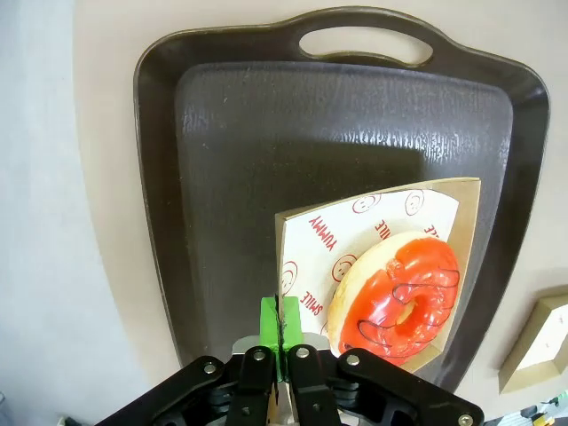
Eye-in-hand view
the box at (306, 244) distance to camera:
5.8 in
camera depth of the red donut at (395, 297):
6.1 in
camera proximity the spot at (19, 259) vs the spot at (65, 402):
the spot at (19, 259)
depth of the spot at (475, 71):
6.9 in
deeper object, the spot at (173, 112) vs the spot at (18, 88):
the spot at (18, 88)
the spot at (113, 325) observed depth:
57.5 in
